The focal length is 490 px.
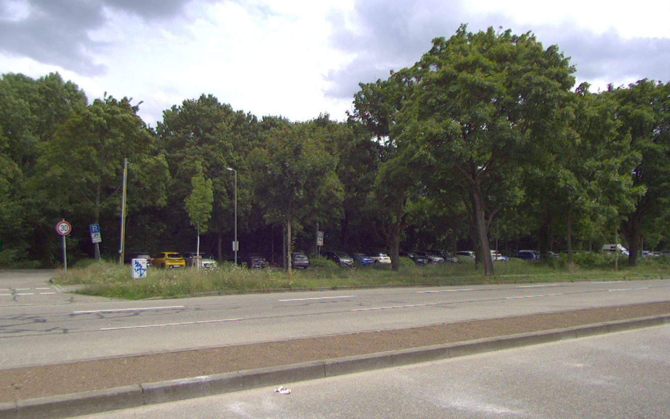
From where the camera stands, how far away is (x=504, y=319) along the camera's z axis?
8818 mm

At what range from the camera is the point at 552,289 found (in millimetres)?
17373

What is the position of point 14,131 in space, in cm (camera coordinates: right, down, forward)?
(-2692, -636, 3897)

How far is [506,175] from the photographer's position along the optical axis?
1124 inches

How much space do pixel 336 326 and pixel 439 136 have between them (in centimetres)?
1539

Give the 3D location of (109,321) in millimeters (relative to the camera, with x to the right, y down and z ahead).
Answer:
(-4429, 2106, 9131)

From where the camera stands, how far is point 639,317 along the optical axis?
9.78m

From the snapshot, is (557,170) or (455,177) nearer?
(455,177)

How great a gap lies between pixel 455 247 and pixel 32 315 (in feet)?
208

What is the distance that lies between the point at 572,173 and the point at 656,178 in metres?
6.10

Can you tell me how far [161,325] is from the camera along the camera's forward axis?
869 centimetres

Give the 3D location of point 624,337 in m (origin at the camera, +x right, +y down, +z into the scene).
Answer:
(4.50, 1.95, 8.13)

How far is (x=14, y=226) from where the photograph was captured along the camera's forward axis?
118 ft

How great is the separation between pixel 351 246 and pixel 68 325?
157 ft

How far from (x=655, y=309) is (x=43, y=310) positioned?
13.6 metres

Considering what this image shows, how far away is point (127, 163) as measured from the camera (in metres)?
33.6

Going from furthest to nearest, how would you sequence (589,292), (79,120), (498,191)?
1. (79,120)
2. (498,191)
3. (589,292)

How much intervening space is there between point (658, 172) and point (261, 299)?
35844 millimetres

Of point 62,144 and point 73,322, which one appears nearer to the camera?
point 73,322

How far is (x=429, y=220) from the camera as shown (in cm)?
6472

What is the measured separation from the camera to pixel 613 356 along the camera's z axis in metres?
6.82

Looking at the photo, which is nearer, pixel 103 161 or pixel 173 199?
pixel 103 161

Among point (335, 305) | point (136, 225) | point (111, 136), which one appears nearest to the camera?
point (335, 305)
